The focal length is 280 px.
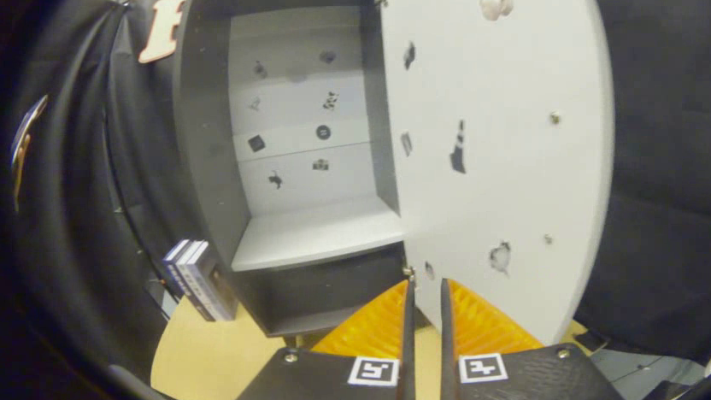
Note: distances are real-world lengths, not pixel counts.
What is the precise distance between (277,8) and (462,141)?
73.4 cm

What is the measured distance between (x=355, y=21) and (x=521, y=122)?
0.740 meters

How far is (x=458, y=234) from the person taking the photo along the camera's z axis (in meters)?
0.347

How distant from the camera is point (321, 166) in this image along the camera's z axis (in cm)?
79.8

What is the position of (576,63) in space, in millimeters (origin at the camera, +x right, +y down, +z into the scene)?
(144, -107, 123)

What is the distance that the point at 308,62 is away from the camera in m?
0.703

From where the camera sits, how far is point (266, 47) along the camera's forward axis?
66.5cm

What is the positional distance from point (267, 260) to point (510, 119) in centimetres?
47.8

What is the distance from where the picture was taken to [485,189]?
26.7 cm

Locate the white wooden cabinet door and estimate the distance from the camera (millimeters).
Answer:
(503, 112), 212 millimeters

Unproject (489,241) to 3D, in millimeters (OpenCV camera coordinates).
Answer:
(145, 56, 283)

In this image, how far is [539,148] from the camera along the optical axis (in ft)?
0.601

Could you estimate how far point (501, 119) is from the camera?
0.218 metres

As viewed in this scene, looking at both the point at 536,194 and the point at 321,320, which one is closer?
the point at 536,194

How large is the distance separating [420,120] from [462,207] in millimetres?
155

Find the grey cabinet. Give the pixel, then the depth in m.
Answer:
[217,138], 0.609 m

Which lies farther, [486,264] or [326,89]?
[326,89]

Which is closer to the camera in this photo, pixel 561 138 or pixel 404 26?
pixel 561 138

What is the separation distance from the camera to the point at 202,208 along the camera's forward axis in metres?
0.484
